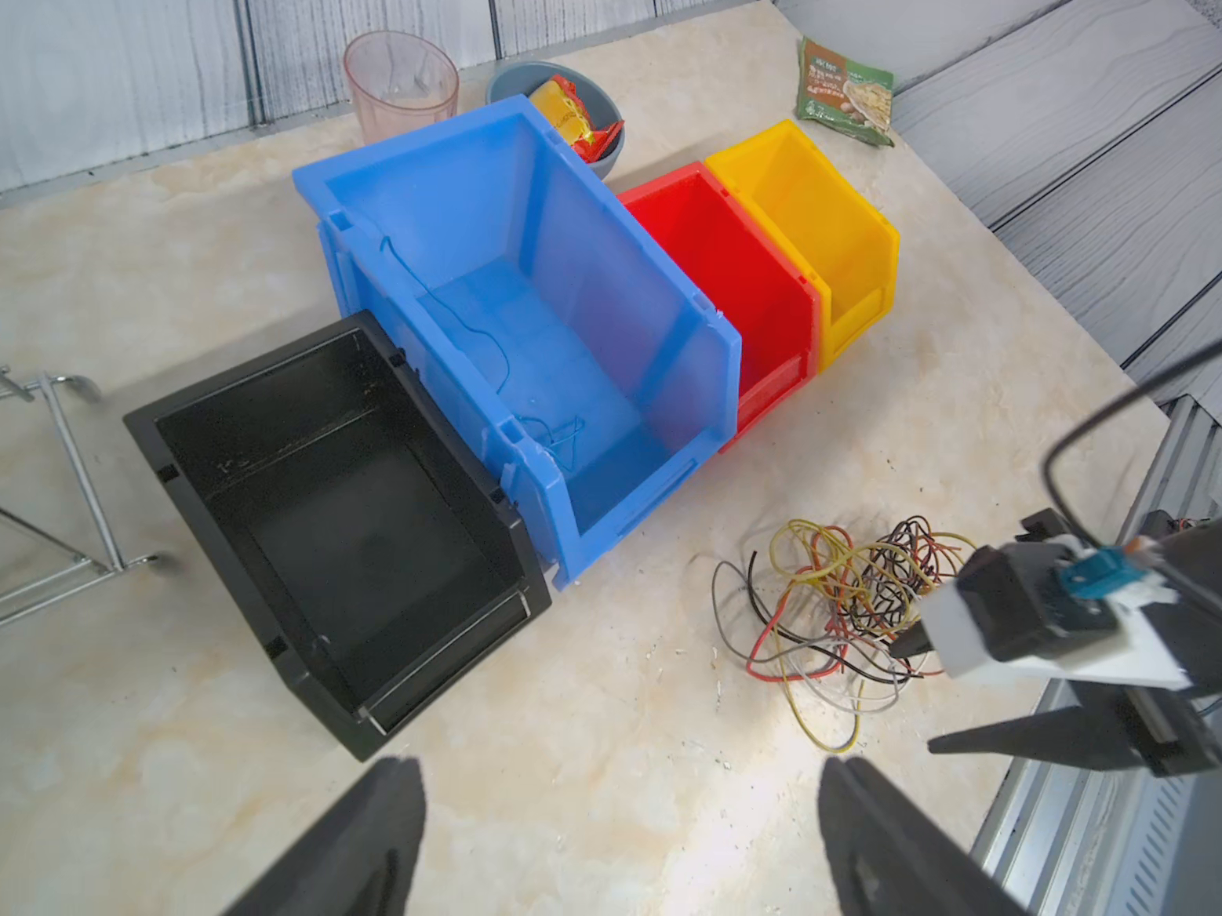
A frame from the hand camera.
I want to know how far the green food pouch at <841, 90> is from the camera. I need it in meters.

0.630 meters

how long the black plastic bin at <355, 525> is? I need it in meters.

0.179 meters

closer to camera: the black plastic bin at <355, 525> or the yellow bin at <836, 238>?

the black plastic bin

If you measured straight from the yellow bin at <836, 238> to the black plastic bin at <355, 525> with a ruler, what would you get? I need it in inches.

17.7 inches

